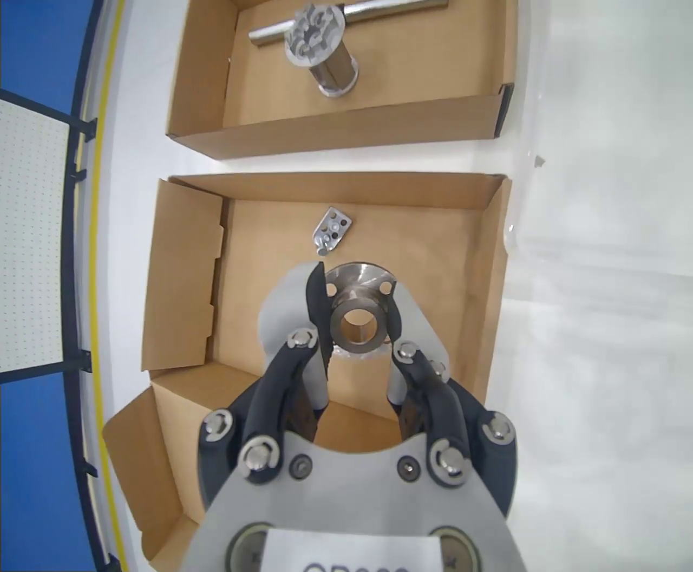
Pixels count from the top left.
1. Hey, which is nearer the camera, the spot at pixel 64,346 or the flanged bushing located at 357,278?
the flanged bushing located at 357,278
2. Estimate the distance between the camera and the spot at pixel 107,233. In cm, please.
approx. 42.8 cm
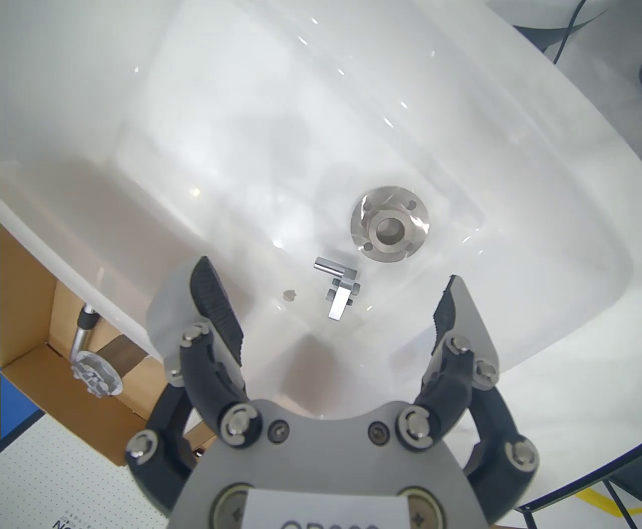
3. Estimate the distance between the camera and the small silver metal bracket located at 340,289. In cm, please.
approx. 19.3 cm
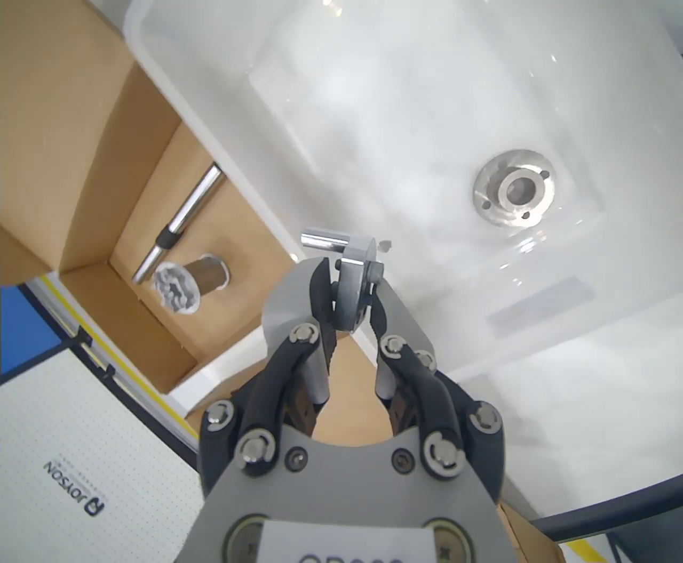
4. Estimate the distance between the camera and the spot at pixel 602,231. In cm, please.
approx. 18.0 cm
